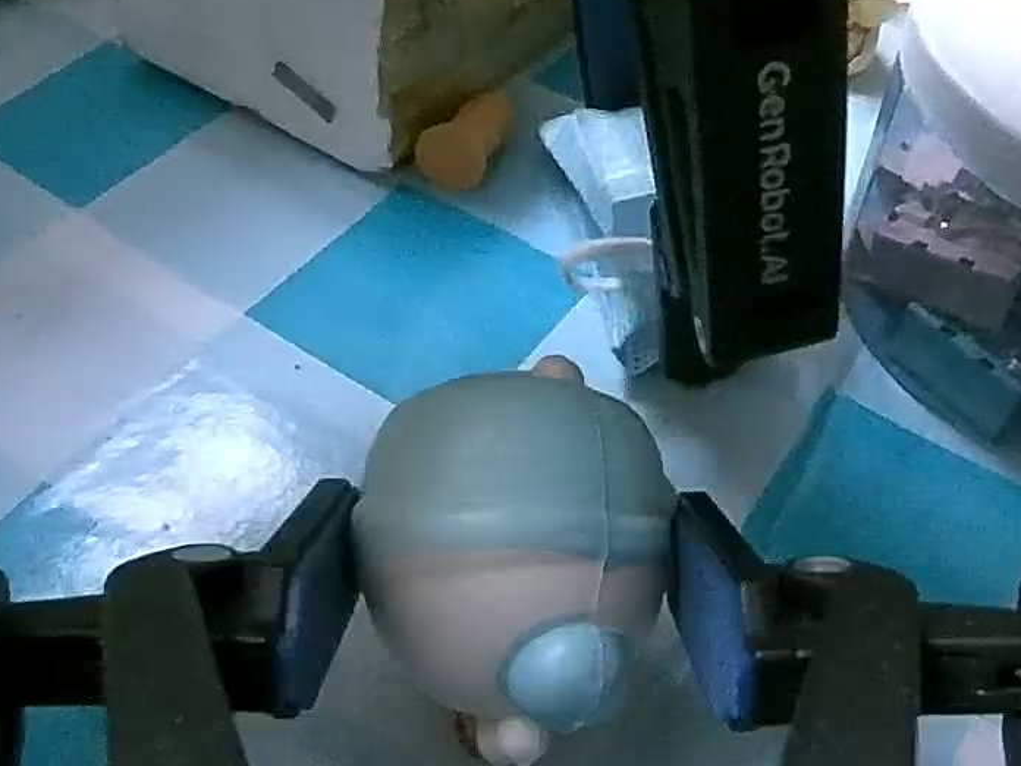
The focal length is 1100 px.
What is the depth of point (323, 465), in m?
0.195
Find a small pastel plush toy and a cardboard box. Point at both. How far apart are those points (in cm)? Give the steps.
Small pastel plush toy: pixel (517, 506), depth ~ 12.9 cm
Cardboard box: pixel (352, 22), depth ~ 23.0 cm
Difference across the image ~ 8.8 cm
Depth difference = 23.0 - 12.9 = 10.1 cm
Total distance = sqrt(difference across the image**2 + depth difference**2) = sqrt(8.8**2 + 10.1**2) = 13.4 cm
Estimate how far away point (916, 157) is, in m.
0.203
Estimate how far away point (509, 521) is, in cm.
12.8
